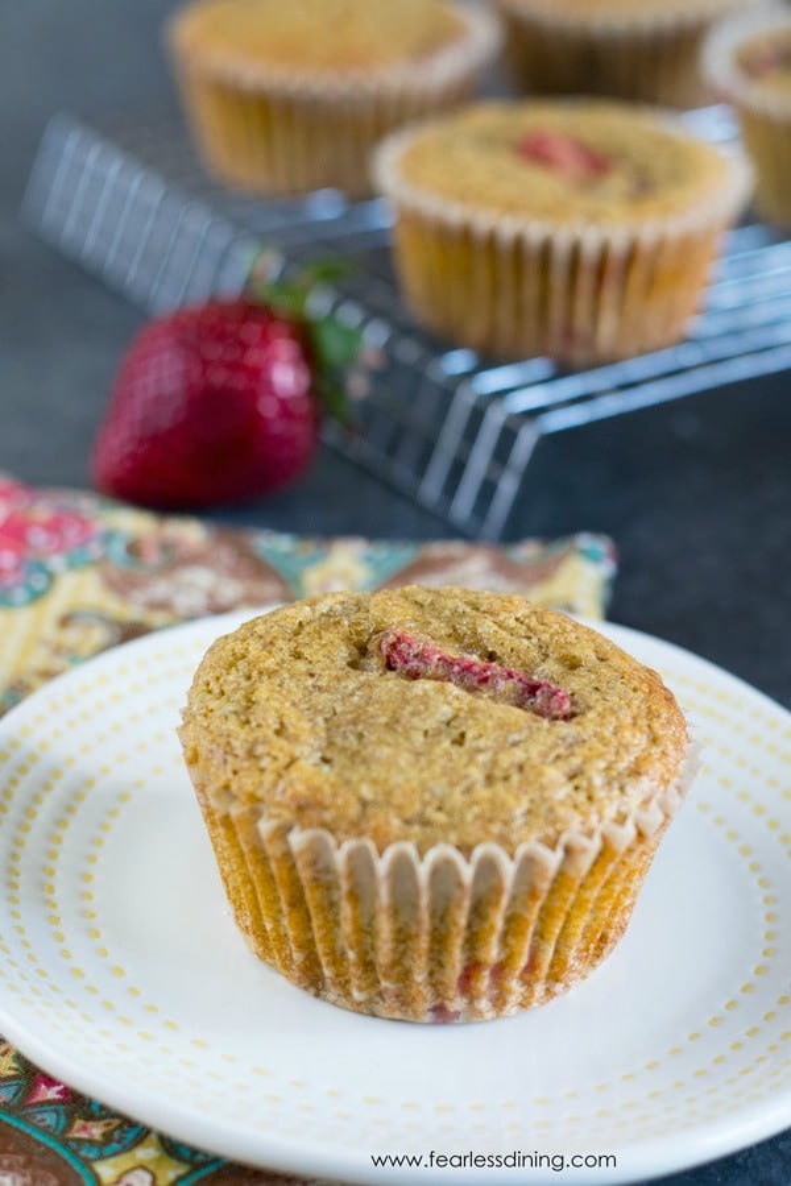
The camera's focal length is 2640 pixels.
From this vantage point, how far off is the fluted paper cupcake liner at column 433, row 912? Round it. roughly 0.33 m
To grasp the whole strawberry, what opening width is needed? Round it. roughly 0.04 m
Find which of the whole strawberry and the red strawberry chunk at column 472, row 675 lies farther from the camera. the whole strawberry
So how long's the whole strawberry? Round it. roughly 0.06 m
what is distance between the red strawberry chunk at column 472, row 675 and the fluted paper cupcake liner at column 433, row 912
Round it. roughly 0.03 m
